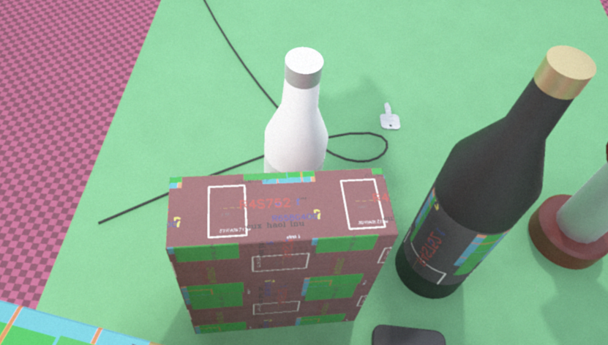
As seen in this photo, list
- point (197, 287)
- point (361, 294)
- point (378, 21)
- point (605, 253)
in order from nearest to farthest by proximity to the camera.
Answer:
point (197, 287)
point (361, 294)
point (605, 253)
point (378, 21)

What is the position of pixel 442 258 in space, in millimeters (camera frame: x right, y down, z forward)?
(128, 79, 444)

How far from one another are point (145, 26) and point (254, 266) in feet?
4.848

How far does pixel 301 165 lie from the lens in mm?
443

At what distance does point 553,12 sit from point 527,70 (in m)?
0.178

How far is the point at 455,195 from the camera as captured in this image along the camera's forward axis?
1.253 feet

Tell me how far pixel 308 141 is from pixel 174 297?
21.9 centimetres

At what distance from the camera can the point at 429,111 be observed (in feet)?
2.217

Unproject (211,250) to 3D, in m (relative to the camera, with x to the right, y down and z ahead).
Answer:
(-0.064, 0.053, 0.329)

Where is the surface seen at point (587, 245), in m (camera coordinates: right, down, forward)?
(0.313, 0.081, 0.529)

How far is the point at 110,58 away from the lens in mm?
1529

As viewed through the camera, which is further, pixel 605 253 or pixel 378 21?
pixel 378 21

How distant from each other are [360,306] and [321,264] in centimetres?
11.7

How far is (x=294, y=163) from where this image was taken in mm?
440

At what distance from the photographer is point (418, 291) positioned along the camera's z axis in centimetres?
51.2

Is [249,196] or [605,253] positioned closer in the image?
[249,196]

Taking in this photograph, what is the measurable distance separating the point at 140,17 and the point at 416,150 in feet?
4.413

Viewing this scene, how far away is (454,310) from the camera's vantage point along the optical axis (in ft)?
1.678

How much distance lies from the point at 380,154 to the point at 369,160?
0.063ft

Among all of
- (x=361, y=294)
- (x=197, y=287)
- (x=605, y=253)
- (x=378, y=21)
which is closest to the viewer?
(x=197, y=287)

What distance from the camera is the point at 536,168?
0.349 m

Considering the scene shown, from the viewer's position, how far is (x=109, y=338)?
0.620ft
